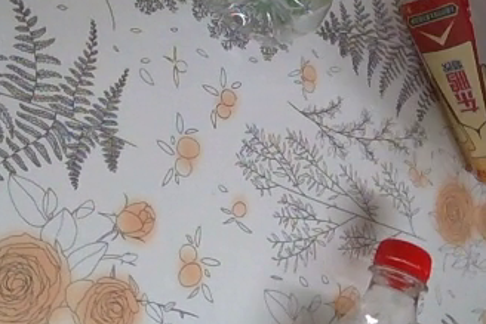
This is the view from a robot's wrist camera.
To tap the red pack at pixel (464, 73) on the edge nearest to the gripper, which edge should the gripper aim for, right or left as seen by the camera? left
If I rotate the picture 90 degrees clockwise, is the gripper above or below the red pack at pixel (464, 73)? above
